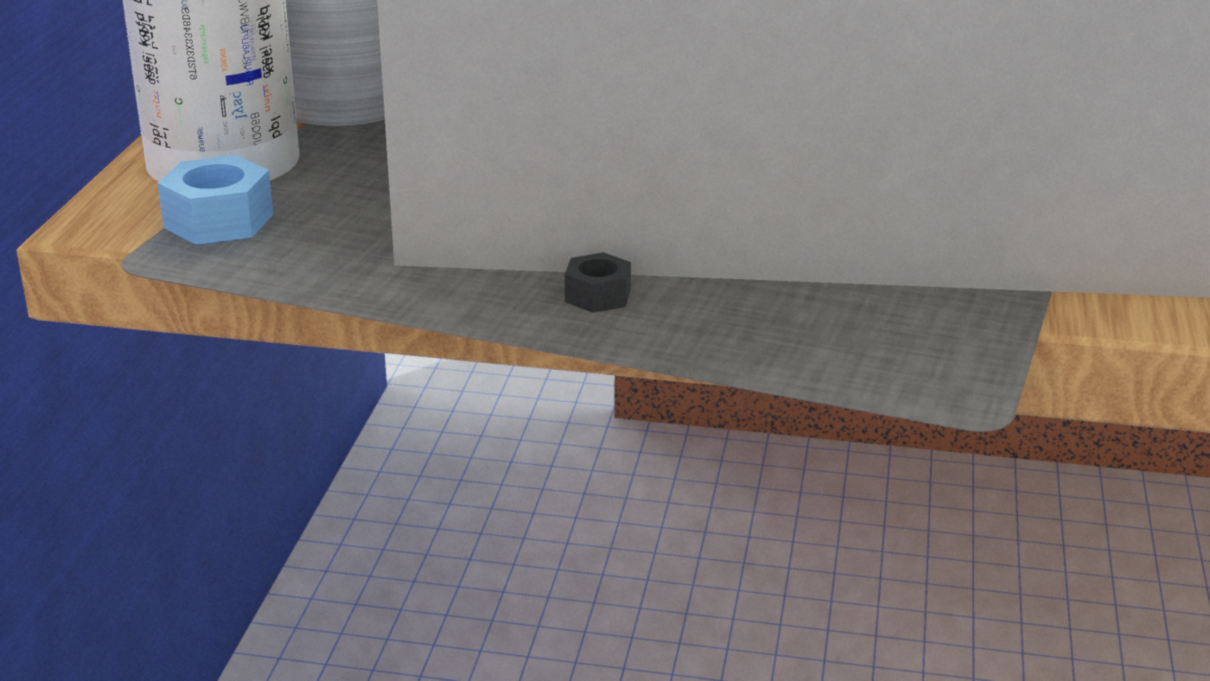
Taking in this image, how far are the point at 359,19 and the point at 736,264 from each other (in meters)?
0.19

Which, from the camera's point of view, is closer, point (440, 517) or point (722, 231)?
point (722, 231)

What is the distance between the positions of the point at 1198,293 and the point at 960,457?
1408 mm

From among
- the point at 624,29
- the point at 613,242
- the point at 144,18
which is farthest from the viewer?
the point at 144,18

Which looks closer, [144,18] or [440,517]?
[144,18]

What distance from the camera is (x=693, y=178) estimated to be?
0.54 meters

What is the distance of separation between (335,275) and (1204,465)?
1.53m

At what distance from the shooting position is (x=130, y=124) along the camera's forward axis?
1307 mm

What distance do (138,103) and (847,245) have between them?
0.26m

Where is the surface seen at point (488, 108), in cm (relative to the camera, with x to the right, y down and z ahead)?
(-3.6, -7.2, 53.1)

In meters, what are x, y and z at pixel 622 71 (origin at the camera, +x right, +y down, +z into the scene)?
(0.005, -0.082, 0.522)

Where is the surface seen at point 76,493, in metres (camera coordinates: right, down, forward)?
(-0.391, 0.113, 1.275)

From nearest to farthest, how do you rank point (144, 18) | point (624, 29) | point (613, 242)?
point (624, 29) < point (613, 242) < point (144, 18)

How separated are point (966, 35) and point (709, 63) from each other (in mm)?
76

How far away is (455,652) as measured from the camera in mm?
1631

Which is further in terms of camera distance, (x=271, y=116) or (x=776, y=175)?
(x=271, y=116)

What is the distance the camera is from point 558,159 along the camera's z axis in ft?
1.76

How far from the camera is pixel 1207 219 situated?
0.53 meters

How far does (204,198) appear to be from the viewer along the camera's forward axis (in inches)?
22.29

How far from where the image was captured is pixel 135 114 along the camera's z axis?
1.31m

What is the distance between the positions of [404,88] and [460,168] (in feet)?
0.10

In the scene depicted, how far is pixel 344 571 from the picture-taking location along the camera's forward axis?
5.711 feet

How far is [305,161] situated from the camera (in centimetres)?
63.5
